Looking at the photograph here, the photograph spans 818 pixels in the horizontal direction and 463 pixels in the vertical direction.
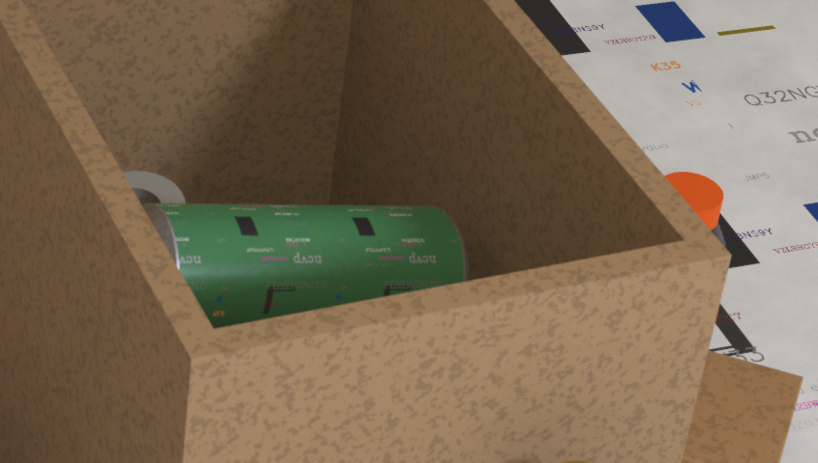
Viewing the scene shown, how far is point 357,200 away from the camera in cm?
113.3

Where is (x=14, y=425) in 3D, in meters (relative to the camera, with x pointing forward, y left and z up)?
(1.009, 0.160, -0.079)

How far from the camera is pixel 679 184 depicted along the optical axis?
3.672ft

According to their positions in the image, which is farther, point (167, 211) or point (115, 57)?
point (115, 57)

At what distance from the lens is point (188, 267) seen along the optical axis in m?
0.93

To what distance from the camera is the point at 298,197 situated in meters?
1.16

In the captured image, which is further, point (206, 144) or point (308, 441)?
point (206, 144)

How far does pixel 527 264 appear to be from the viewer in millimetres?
983

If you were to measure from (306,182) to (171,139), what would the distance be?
0.257 feet

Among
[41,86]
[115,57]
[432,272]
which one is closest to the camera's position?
[41,86]

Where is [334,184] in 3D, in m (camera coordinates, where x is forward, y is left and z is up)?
(1.156, 0.035, 0.022)

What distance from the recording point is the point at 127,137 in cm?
109.3

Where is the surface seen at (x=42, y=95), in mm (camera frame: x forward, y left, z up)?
(891, 132, 49)

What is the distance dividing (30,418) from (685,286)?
0.919 feet

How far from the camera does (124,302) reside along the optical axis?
0.84m

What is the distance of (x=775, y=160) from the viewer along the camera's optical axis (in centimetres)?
131.2

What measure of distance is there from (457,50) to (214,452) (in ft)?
0.85

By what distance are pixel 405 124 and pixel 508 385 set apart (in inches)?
9.46

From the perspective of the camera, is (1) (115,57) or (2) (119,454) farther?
(1) (115,57)

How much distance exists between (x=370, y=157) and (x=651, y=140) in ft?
0.82

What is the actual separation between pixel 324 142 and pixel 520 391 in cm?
31.0

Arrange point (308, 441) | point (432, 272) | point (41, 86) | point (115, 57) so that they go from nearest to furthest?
point (308, 441)
point (41, 86)
point (432, 272)
point (115, 57)

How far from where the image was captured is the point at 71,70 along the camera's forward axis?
3.473ft
